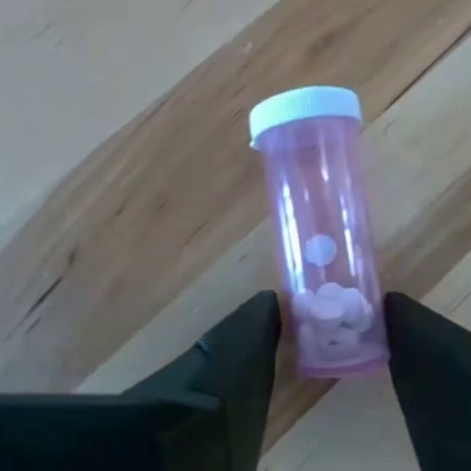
teleop here, will the pink medicine bottle located at column 305, row 122 fit between the pads at 1.3 inches open?
A. No
B. Yes
B.

Sanity check: how long is the pink medicine bottle located at column 305, row 122 really?
A. 2.5 inches
B. 0.9 inches
C. 0.5 inches
D. 1.5 inches
A.

